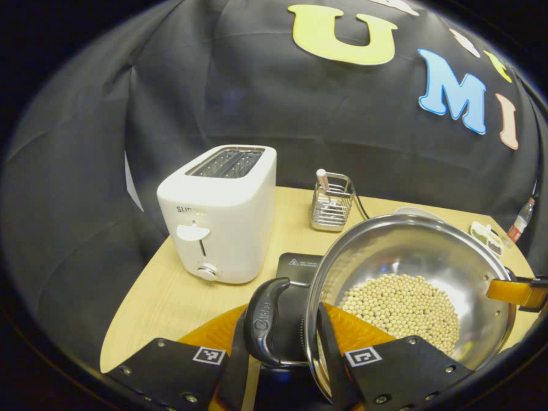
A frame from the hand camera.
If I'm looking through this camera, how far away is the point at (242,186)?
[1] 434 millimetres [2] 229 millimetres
2
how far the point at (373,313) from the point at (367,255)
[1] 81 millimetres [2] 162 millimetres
1
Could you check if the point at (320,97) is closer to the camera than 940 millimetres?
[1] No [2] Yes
2
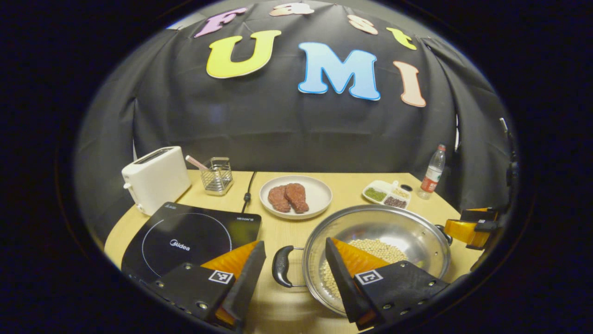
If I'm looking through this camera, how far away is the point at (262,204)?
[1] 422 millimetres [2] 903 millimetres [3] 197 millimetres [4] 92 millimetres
1
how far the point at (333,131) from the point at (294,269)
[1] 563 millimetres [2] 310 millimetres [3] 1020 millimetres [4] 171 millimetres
1
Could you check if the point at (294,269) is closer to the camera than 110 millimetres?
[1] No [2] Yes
1
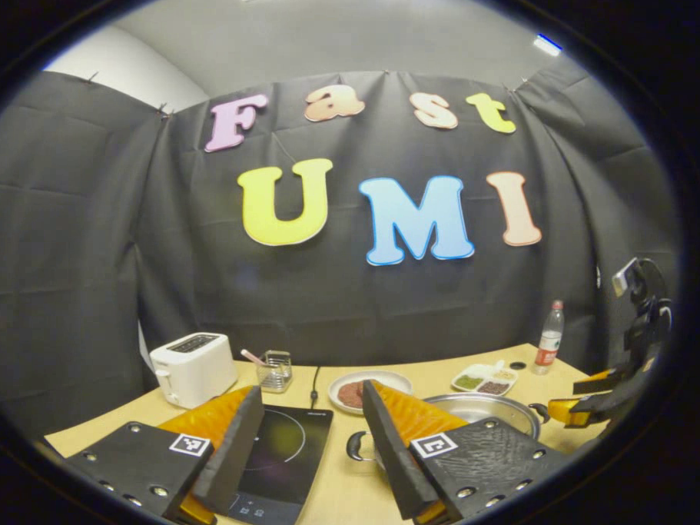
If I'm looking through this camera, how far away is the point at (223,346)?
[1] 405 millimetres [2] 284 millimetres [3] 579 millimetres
3
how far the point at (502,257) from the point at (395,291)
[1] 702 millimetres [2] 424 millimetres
2
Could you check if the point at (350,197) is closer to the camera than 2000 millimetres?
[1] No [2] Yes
2
